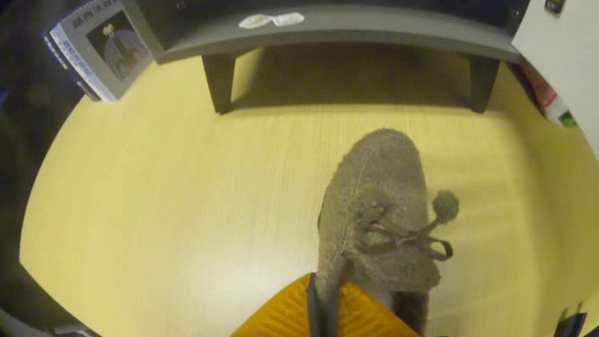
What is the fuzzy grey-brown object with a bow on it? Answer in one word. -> Shoe
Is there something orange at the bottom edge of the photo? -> Yes, there is.
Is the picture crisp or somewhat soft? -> Somewhat soft and blurry
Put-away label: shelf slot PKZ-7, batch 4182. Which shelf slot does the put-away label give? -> The label gives shelf slot PKZ-7.
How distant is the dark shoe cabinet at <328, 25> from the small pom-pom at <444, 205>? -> 20.5 cm.
